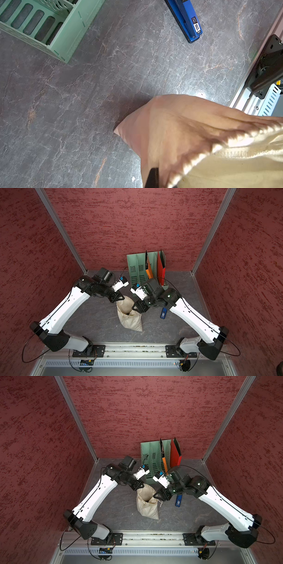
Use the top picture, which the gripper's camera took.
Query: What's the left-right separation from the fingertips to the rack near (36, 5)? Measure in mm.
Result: For the rack near (36, 5): 263 millimetres left.
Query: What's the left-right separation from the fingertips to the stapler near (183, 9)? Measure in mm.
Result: For the stapler near (183, 9): 56 millimetres right.
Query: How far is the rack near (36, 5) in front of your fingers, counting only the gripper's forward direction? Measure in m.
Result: That'd be 0.306 metres.
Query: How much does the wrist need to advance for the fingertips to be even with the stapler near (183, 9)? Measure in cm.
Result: That'd be 36.5 centimetres.
